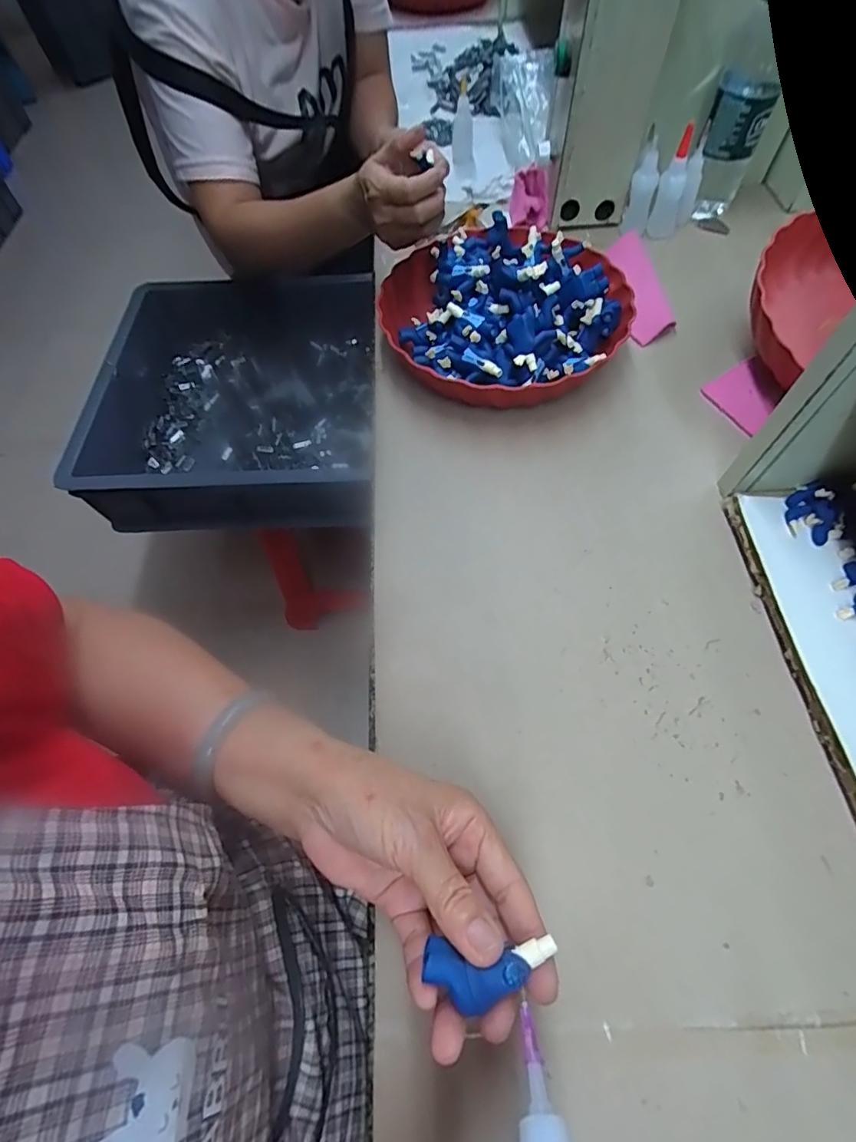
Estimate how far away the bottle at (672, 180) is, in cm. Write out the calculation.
Endpoints: (690, 122), (661, 239)
Real span ≈ 14.0 cm
Apparent span = √((690 - 661)² + (239 - 122)²) = 121 px
Focal length ≈ 490 px
Distance = focal length · real span / apparent span = 490 · 14.0 / 121 = 56.7 cm
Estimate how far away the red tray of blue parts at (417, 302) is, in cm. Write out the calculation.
Endpoints: (378, 326), (635, 316)
Real span ≈ 26.0 cm
Apparent span = √((635 - 378)² + (326 - 316)²) = 257 px
Distance = focal length · real span / apparent span = 490 · 26.0 / 257 = 49.6 cm
